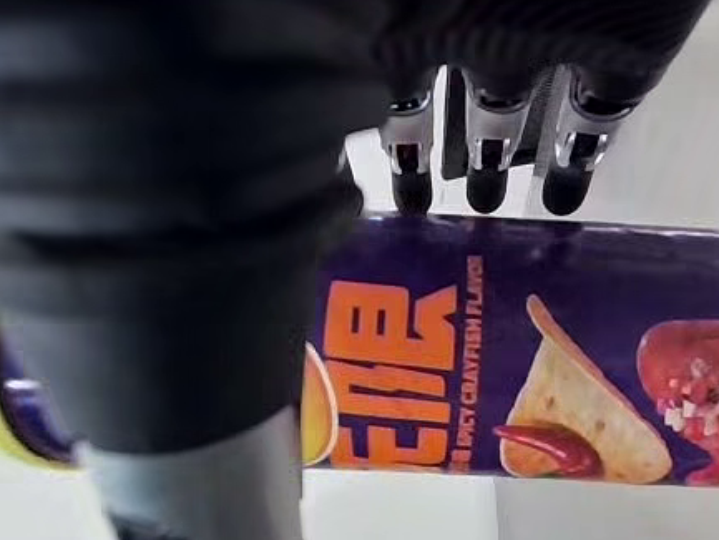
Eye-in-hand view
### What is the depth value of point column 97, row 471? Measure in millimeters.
66 mm

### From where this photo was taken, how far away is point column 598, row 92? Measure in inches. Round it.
4 in

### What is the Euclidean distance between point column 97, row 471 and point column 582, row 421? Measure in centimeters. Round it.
11 cm

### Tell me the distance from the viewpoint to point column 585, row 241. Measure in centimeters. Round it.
13 cm

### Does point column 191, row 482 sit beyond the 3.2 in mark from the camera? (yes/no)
no

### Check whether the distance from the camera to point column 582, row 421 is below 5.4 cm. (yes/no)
no

